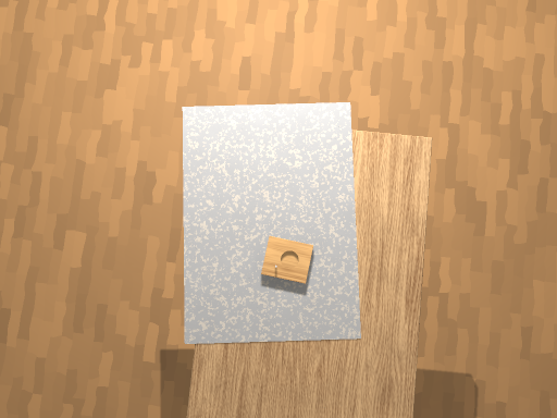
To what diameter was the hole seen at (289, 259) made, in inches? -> 1.6
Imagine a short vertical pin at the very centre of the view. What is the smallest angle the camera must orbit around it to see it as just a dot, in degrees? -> 6
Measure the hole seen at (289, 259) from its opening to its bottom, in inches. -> 0.3
